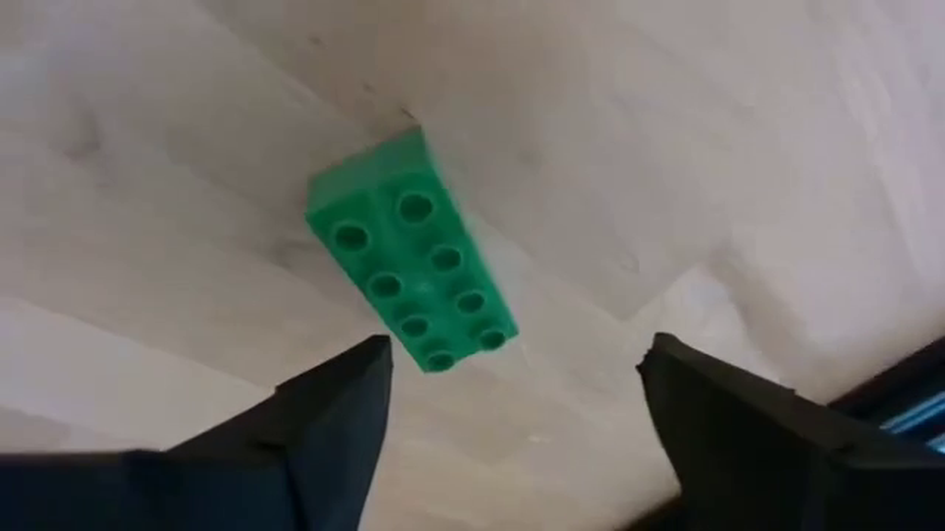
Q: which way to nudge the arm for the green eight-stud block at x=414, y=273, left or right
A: left
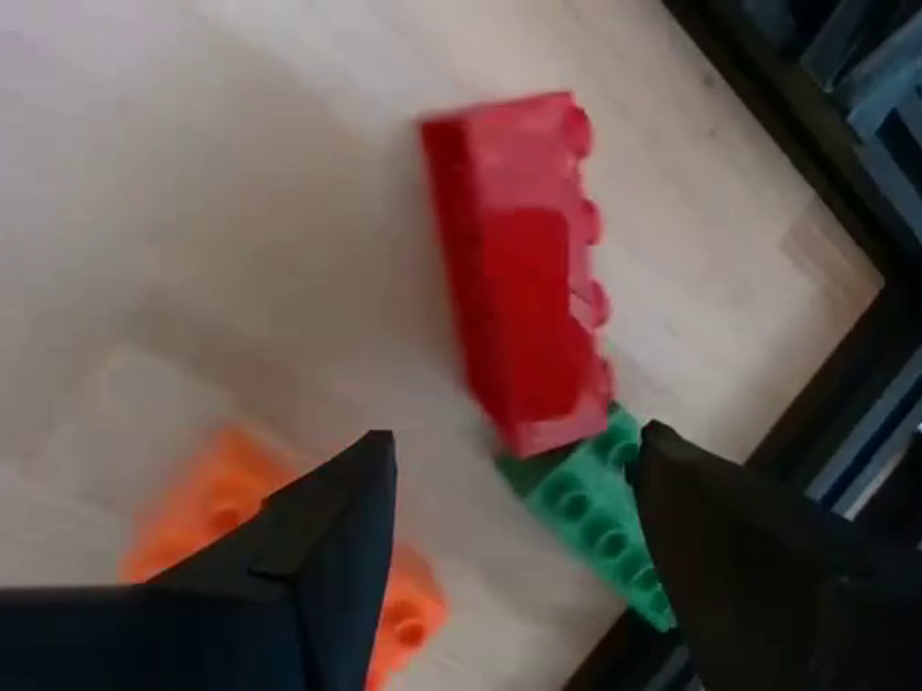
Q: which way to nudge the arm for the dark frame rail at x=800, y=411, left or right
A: right
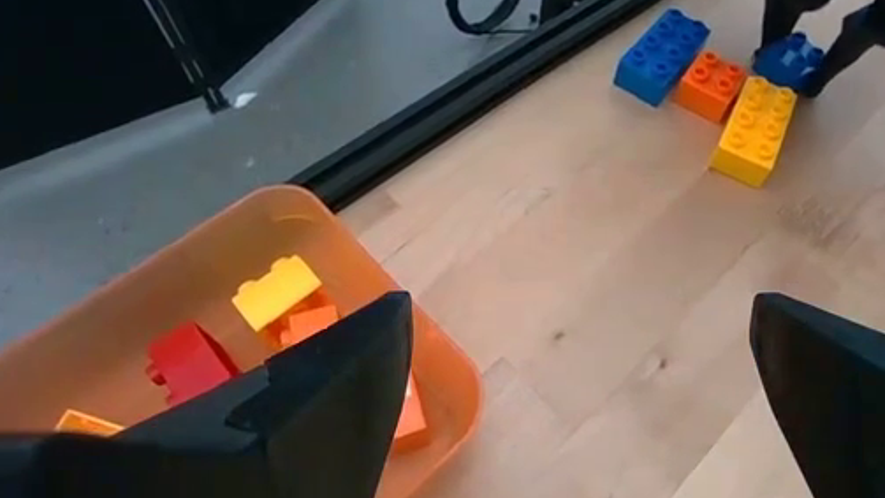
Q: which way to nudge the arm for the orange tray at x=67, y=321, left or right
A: left
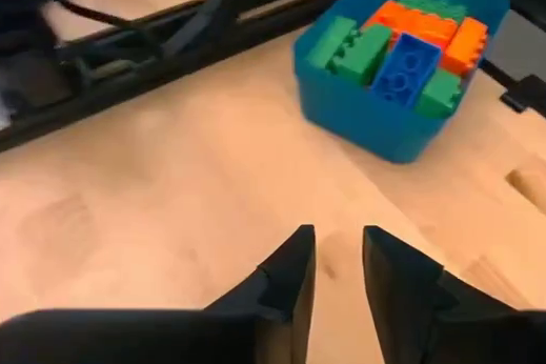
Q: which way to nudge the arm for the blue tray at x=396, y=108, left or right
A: right
